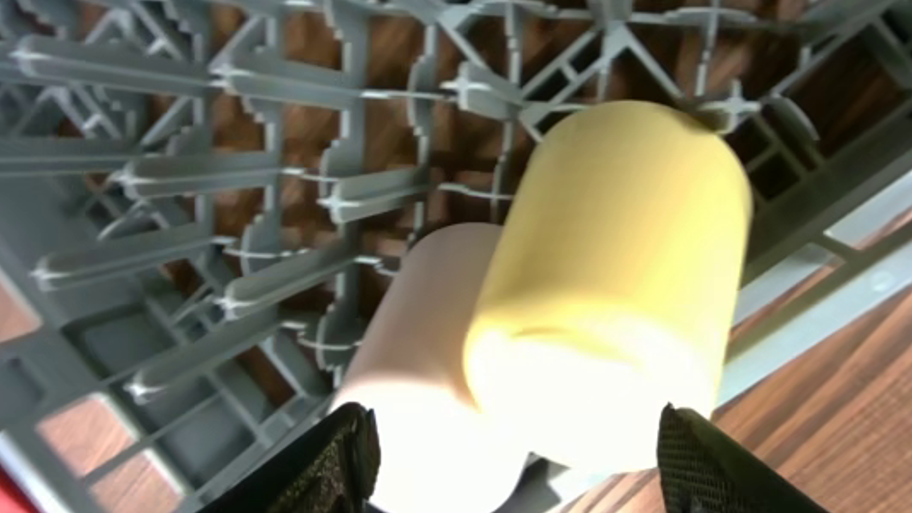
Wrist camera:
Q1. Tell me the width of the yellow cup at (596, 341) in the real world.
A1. Something like 0.064 metres.

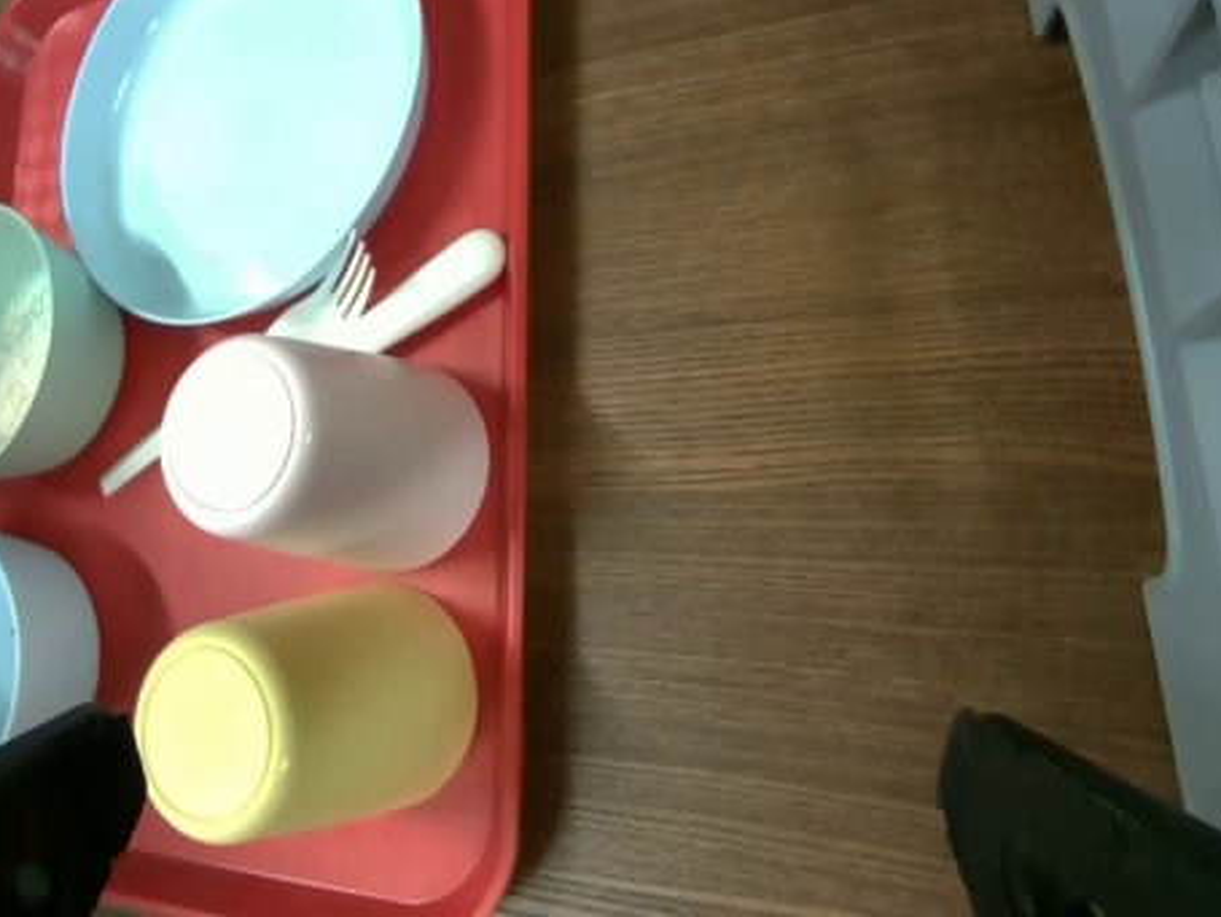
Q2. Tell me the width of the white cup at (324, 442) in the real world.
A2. Something like 0.061 metres.

